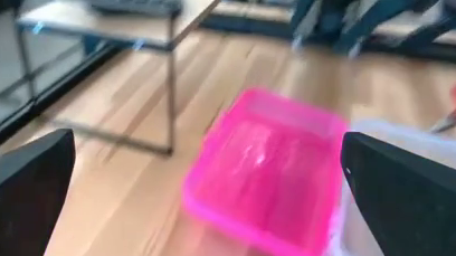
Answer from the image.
Question: Is the gap between the fingertips and the pink tray-like lid seen at (x=265, y=173) smaller than 70 cm? True or false?
Answer: True.

